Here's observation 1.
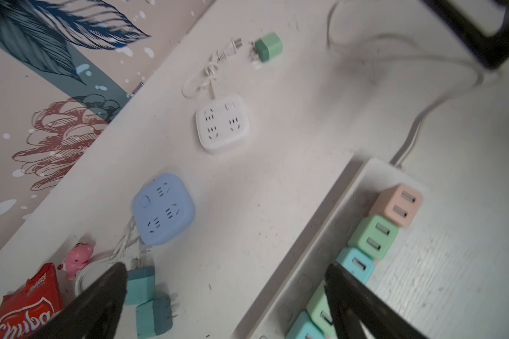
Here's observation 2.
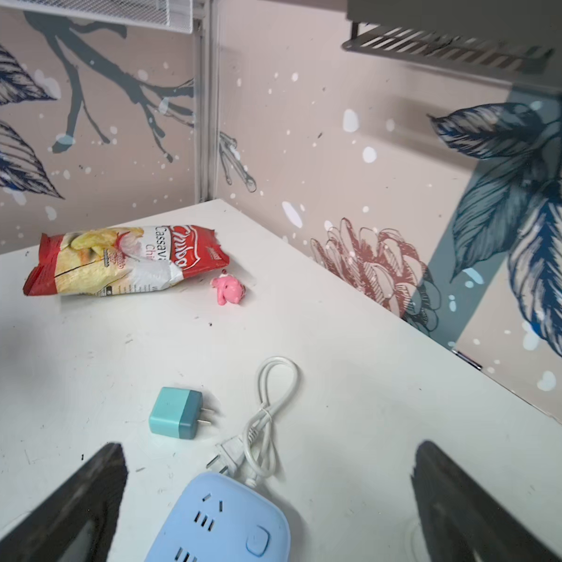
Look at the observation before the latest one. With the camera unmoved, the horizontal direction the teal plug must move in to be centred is right.
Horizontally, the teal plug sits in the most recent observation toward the left.
